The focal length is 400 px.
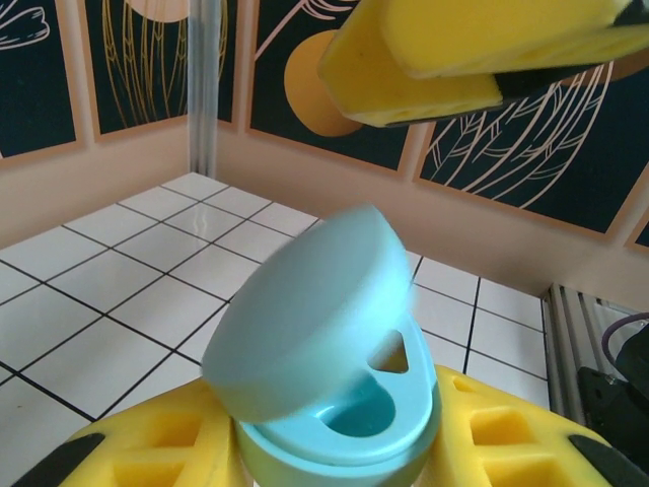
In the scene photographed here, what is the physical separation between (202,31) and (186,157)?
243 mm

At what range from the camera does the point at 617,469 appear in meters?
0.05

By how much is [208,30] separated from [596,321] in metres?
0.83

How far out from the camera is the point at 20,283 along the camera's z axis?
1.567 ft

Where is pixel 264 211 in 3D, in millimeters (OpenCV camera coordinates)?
(-108, -63, 743)

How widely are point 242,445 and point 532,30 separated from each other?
0.09 meters

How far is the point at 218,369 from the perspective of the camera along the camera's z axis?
0.07m

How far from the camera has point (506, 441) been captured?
6.9cm

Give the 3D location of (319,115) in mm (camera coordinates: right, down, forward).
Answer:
(-5, -241, 740)

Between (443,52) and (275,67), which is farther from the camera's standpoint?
(275,67)

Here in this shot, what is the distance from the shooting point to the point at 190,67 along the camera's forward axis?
0.76 metres

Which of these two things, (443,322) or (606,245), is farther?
(606,245)

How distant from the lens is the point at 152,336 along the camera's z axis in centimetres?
44.5

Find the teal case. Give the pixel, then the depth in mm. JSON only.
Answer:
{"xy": [350, 441], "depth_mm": 61}

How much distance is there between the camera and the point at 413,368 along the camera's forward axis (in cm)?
7.3

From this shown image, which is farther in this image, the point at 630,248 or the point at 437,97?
the point at 630,248

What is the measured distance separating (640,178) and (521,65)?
0.66m

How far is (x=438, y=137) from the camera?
67.7 cm
